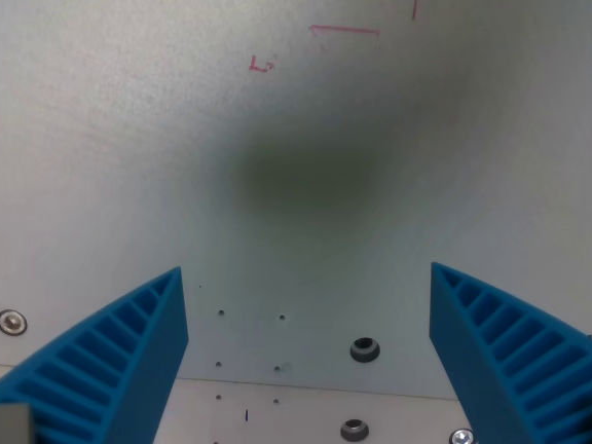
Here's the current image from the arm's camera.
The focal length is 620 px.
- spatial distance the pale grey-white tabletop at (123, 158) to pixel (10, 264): 4 inches
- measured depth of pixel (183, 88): 13 inches
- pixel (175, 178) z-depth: 13 inches
